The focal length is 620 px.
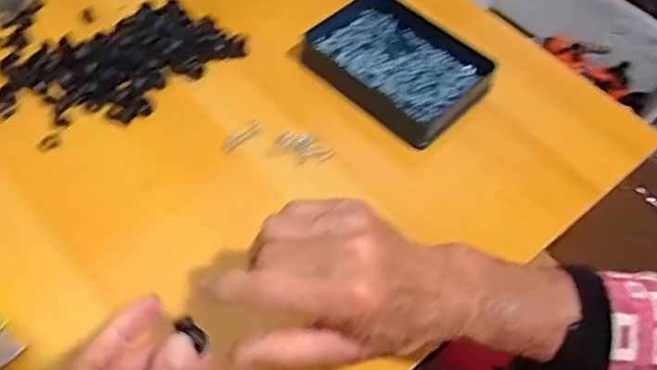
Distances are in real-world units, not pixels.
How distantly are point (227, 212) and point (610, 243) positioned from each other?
67.7 cm

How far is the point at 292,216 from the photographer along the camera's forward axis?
0.345 metres

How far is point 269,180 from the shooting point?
490 millimetres

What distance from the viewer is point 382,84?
552 mm

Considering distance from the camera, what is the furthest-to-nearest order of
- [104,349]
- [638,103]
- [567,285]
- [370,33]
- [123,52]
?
[638,103] > [370,33] > [123,52] > [567,285] > [104,349]

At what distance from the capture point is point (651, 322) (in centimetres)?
35.8

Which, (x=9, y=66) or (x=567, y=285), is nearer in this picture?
(x=567, y=285)

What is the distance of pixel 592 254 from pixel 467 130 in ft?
1.696

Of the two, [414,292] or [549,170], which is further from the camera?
[549,170]

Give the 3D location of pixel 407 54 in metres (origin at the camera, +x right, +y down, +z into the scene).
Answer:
(0.074, -0.124, 0.588)

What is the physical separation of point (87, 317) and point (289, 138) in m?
0.206

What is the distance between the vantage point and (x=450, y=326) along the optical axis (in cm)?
34.2

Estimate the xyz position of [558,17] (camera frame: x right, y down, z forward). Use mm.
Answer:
(418, -307, 1138)

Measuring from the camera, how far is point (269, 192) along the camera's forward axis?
18.99 inches

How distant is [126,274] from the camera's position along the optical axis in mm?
442

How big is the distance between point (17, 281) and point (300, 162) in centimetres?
22.5

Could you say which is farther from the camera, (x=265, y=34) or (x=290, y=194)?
(x=265, y=34)

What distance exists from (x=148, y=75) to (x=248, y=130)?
105mm

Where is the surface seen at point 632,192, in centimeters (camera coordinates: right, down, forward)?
(41.7, 0.9, 87.3)

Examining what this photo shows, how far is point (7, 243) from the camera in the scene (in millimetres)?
438

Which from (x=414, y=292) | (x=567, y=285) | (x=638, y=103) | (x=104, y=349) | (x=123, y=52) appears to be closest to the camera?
(x=104, y=349)

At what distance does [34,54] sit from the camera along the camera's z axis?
21.42 inches
